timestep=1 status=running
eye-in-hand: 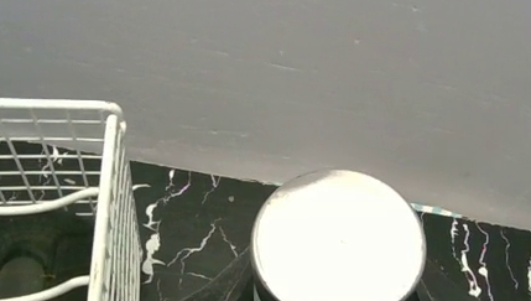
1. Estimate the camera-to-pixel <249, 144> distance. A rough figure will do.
15 inches
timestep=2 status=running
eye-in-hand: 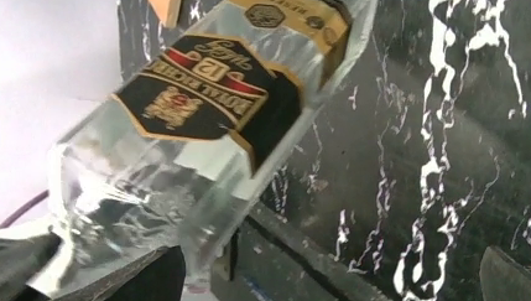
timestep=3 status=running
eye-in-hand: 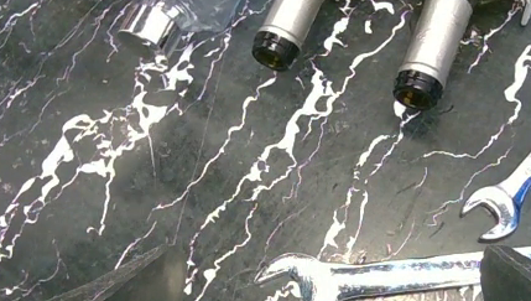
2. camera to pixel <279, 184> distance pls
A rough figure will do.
14 inches
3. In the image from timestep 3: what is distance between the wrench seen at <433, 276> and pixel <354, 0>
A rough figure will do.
8 inches
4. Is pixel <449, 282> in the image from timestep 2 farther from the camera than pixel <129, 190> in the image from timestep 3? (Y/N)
N
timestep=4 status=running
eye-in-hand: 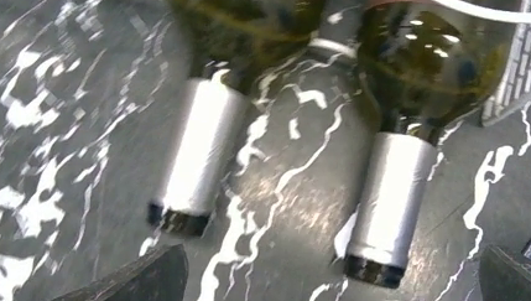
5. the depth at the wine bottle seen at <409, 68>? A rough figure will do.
9 inches
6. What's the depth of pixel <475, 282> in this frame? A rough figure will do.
11 inches
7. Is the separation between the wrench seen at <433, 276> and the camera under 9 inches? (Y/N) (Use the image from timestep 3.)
N
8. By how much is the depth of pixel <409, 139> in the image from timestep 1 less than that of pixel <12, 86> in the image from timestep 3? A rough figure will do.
2 inches
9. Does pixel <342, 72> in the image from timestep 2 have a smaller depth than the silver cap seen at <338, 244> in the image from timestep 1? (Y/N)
N
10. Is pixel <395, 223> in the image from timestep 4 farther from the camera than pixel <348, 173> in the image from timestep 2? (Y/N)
N
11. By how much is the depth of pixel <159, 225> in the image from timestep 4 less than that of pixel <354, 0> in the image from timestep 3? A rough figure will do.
6 inches
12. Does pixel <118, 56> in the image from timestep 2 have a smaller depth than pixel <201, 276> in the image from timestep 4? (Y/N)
N
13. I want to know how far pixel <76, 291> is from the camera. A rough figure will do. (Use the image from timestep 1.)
10 inches
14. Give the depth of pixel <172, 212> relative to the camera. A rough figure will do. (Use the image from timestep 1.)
15 inches
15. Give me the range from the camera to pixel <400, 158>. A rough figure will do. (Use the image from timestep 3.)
13 inches
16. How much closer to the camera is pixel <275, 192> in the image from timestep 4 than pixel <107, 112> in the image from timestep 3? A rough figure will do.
4 inches
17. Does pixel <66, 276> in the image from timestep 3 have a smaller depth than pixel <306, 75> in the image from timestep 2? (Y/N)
N
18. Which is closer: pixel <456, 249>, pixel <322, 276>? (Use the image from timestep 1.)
Pixel <322, 276>
